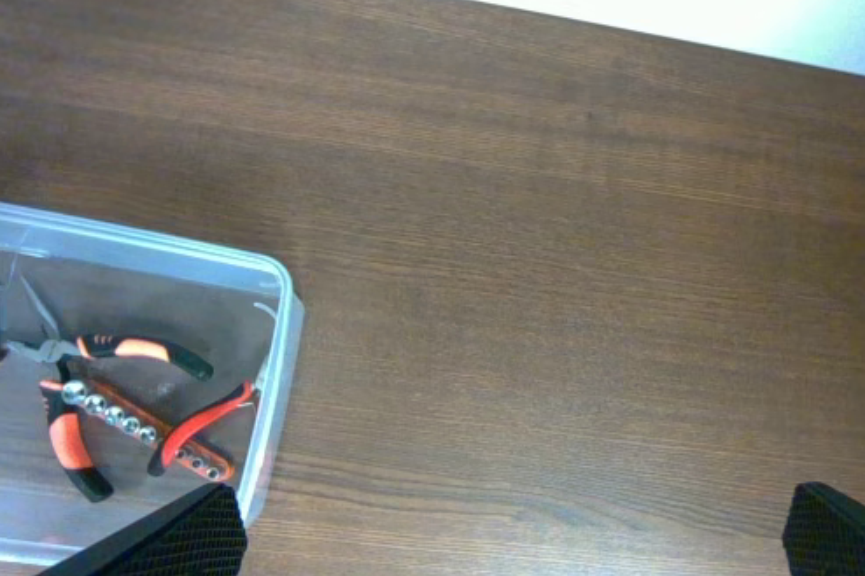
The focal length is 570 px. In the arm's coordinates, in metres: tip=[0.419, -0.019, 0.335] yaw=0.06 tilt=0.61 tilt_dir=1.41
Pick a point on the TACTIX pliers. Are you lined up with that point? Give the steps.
TACTIX pliers: pixel (93, 347)
Where the gripper would land if lowered straight down: (436, 424)
Gap right in the image ~ -0.236 m
Gap up in the image ~ 0.051 m
Image right, in the arm's axes = (cos(yaw), sin(yaw)) = (cos(0.06), sin(0.06)) = (0.998, 0.060)
Image up, in the arm's axes = (-sin(yaw), cos(yaw)) = (-0.060, 0.998)
Move = gap right * image right + gap up * image up = -0.236 * (0.998, 0.060) + 0.051 * (-0.060, 0.998) = (-0.239, 0.037) m
Target = tip + move = (0.419, -0.019) + (-0.239, 0.037) = (0.180, 0.018) m
Length of the move = sqrt((-0.239)**2 + 0.037**2) = 0.242 m
Lined up (within 0.02 m)? 0.242 >= 0.02, so no
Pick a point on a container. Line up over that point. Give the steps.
Container: pixel (128, 280)
Where the gripper would land if lowered straight down: (436, 424)
Gap right in the image ~ -0.228 m
Gap up in the image ~ 0.102 m
Image right, in the arm's axes = (cos(yaw), sin(yaw)) = (cos(0.06), sin(0.06)) = (0.998, 0.060)
Image up, in the arm's axes = (-sin(yaw), cos(yaw)) = (-0.060, 0.998)
Move = gap right * image right + gap up * image up = -0.228 * (0.998, 0.060) + 0.102 * (-0.060, 0.998) = (-0.234, 0.088) m
Target = tip + move = (0.419, -0.019) + (-0.234, 0.088) = (0.185, 0.069) m
Length of the move = sqrt((-0.234)**2 + 0.088**2) = 0.250 m
Lined up already (within 0.02 m)? 0.250 >= 0.02, so no
